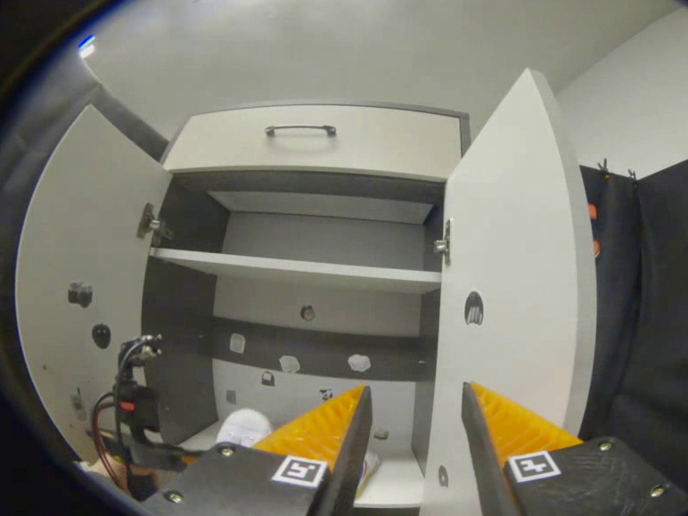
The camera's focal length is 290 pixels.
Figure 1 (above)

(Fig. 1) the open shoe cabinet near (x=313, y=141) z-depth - 40.6 centimetres.
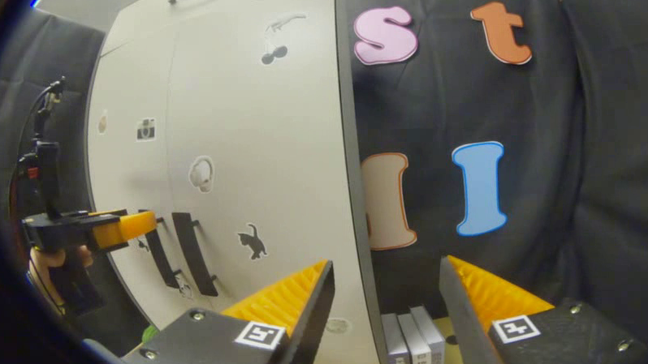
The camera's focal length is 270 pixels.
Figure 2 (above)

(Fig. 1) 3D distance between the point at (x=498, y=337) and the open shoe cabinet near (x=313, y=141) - 38.9 centimetres.
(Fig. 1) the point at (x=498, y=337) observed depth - 17.7 centimetres.
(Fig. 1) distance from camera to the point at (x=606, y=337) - 53.8 centimetres.
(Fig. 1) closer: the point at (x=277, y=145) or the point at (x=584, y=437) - The point at (x=277, y=145).
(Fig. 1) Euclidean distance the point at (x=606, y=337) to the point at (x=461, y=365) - 72.3 centimetres.
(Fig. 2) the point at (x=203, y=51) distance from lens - 32.3 centimetres.
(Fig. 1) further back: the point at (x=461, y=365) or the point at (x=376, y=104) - The point at (x=376, y=104).
